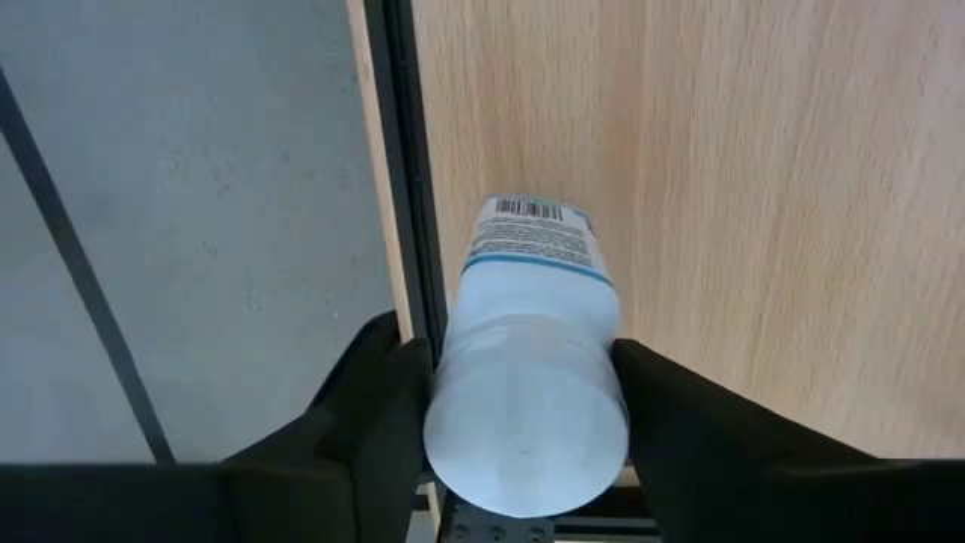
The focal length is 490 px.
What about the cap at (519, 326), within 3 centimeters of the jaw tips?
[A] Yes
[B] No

[A] Yes

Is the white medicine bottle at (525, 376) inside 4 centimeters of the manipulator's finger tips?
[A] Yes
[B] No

[A] Yes

